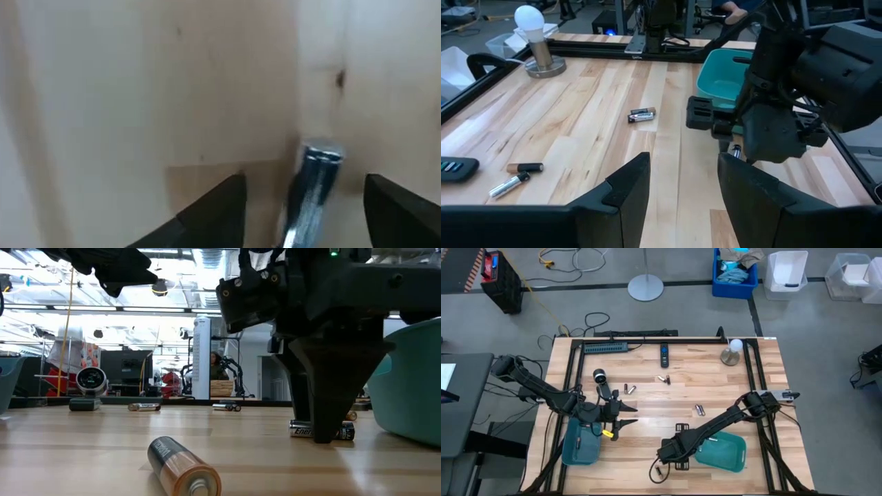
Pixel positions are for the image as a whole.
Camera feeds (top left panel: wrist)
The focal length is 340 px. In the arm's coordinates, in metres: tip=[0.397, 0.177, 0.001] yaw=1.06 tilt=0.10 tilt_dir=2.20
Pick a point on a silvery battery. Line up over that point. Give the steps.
Silvery battery: pixel (304, 216)
Going straight down, the gripper lands at: (304, 189)
Error right in the picture ≈ -0.002 m
Error up in the picture ≈ -0.003 m
Picture right, in the arm's axes = (cos(yaw), sin(yaw)) = (cos(1.06), sin(1.06)) = (0.489, 0.872)
Picture up, in the arm's axes = (-sin(yaw), cos(yaw)) = (-0.872, 0.489)
Move = error right × picture right + error up × picture up = -0.002 × (0.489, 0.872) + (-0.003) × (-0.872, 0.489) = (0.002, -0.003) m
New position = tip + move = (0.397, 0.177) + (0.002, -0.003) = (0.399, 0.174) m
Distance to move = √(0.002² + (-0.003)²) = 0.004 m
Lined up to begin with (within 0.02 m)? 0.004 < 0.02, so yes
